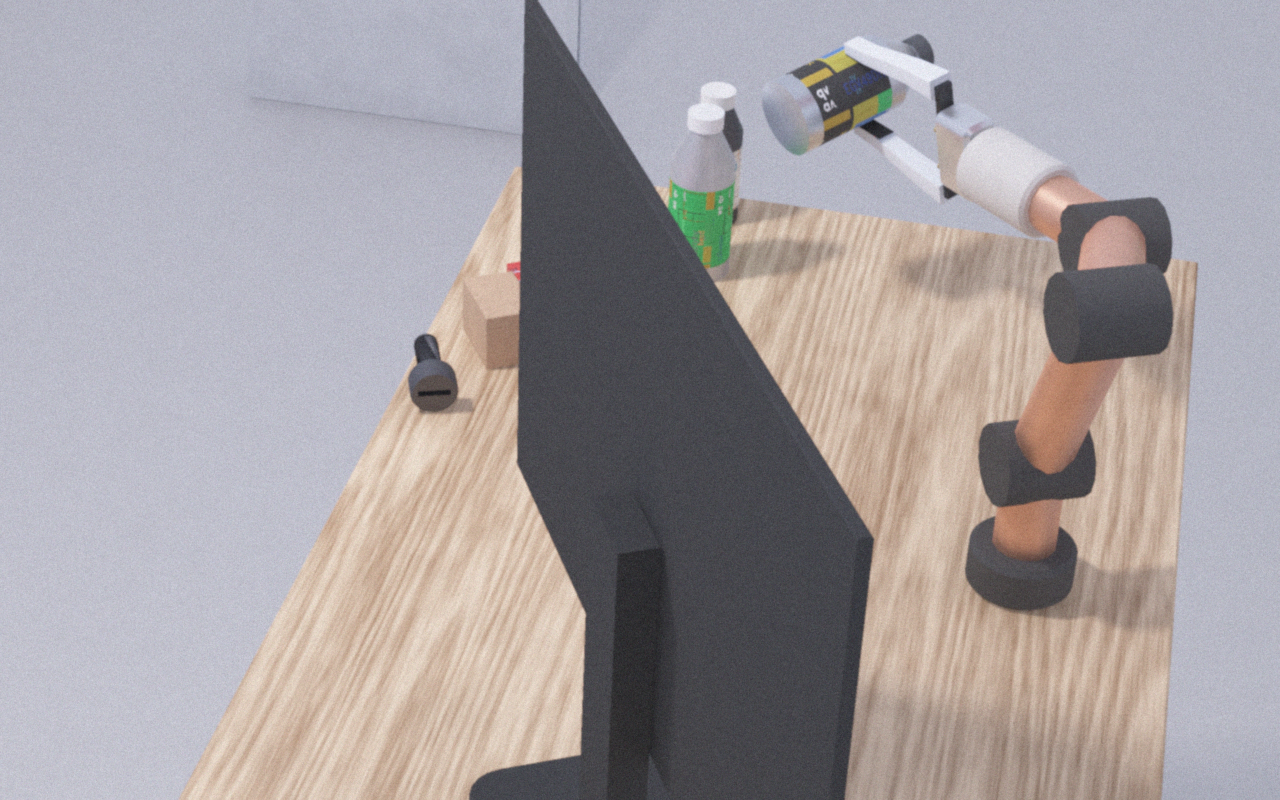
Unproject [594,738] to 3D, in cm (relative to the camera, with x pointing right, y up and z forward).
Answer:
(-2.7, -20.1, 154.0)

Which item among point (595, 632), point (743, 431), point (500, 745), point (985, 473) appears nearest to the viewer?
point (743, 431)

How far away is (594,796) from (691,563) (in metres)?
0.236

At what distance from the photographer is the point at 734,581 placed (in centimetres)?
131.6

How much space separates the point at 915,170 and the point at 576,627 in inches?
20.05

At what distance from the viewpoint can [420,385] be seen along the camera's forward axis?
201.3 centimetres

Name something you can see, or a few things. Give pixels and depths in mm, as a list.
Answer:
- bottle (704, 188): 2155 mm
- bolt (431, 377): 2011 mm

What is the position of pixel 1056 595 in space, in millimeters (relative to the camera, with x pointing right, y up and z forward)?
(297, -139, 1850)

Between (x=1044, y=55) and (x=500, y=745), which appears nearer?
(x=500, y=745)

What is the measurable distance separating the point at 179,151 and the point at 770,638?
10.249 feet

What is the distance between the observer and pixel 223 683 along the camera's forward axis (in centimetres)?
314.7

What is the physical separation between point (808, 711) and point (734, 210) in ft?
3.619

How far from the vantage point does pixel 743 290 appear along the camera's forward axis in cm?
220.1

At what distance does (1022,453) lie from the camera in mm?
1790

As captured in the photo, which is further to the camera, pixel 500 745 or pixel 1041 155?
pixel 1041 155

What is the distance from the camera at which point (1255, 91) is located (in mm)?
4578

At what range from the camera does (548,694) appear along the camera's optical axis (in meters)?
1.757

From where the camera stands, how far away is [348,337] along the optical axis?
3798 mm
